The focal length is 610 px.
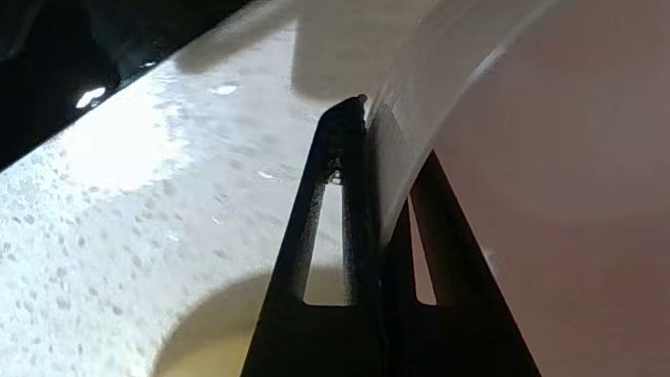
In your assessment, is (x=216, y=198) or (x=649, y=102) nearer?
(x=649, y=102)

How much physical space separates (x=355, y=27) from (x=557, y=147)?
6.9 centimetres

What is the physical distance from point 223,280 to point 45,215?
0.213ft

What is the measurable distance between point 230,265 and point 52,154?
7.1 centimetres

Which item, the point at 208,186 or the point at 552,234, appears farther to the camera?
the point at 208,186

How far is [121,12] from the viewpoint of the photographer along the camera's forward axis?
177 mm

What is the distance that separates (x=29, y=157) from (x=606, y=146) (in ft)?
0.58

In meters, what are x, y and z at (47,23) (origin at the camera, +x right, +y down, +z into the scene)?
(-0.086, -0.049, 0.176)

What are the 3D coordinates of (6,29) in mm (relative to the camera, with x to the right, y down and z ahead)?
(-99, -48, 176)

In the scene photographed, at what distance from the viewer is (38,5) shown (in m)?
0.17

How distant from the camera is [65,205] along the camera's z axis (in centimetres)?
20.3

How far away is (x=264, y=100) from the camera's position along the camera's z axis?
194 mm

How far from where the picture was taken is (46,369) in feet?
0.74

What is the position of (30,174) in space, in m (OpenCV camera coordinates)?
(-0.101, -0.005, 0.198)

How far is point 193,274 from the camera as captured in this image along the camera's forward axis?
0.22 meters

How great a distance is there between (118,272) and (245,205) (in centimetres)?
5.2

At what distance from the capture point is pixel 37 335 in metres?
0.22

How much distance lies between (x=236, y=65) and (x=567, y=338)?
0.12 m

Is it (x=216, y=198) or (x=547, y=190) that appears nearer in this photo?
(x=547, y=190)

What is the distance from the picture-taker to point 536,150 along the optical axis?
16.7 cm

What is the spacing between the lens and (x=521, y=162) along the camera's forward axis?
0.550ft
